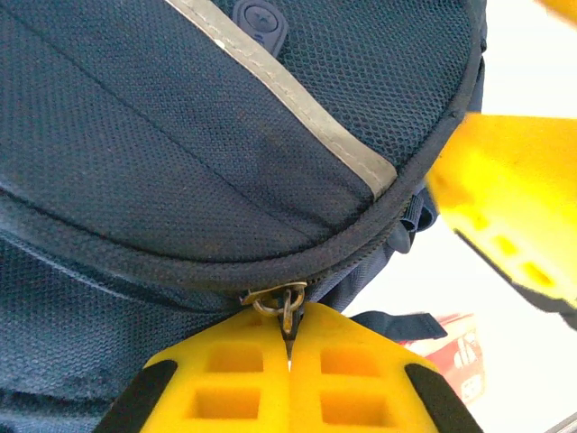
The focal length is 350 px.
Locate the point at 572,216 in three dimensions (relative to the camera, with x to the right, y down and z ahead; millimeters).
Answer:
(74, 1, 91)

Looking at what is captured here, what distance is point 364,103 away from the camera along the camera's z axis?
8.9cm

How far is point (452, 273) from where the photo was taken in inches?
12.89

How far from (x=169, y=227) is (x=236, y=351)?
0.093ft

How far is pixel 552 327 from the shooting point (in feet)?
1.285

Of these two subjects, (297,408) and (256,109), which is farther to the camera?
(256,109)

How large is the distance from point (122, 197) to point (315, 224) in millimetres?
41

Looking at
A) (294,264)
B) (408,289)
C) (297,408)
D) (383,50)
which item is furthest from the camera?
(408,289)

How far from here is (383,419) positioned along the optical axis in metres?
0.058

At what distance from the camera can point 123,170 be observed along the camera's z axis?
71 millimetres

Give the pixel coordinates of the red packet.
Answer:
(455, 352)

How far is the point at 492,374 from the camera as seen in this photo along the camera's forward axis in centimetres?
33.4

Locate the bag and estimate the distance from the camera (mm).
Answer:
(180, 135), 78 mm

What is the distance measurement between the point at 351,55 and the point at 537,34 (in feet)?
1.718

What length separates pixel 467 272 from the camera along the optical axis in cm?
33.7

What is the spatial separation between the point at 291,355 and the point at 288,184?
3.6 cm

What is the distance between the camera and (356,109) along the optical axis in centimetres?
8.8

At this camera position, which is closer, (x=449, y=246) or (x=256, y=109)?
(x=256, y=109)

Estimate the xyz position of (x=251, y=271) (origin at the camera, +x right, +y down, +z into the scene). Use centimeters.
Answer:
(-0.7, 1.2, 7.2)
